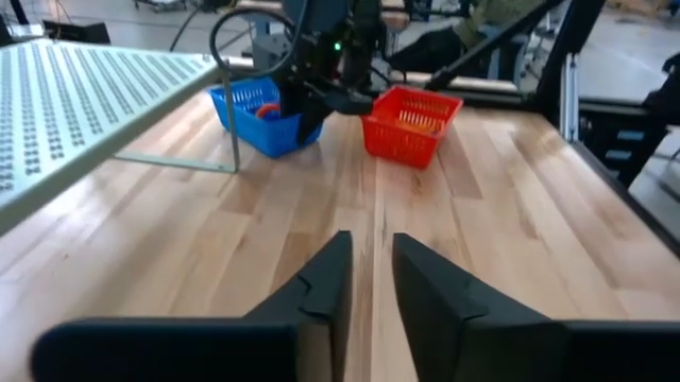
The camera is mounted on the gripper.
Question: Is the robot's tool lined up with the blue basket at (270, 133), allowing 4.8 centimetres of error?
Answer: no

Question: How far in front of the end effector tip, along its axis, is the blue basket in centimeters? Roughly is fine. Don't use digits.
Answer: thirty-four centimetres

